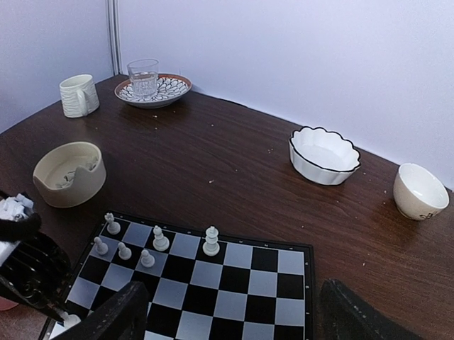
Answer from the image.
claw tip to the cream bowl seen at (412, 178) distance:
0.448 metres
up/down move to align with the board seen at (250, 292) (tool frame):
down: 0.129 metres
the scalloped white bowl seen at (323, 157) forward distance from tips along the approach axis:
0.364 metres
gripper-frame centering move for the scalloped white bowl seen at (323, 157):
right: 0.183 metres, down: 0.076 metres
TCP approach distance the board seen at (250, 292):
0.099 metres
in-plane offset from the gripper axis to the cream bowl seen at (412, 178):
right: 0.347 metres, down: 0.081 metres
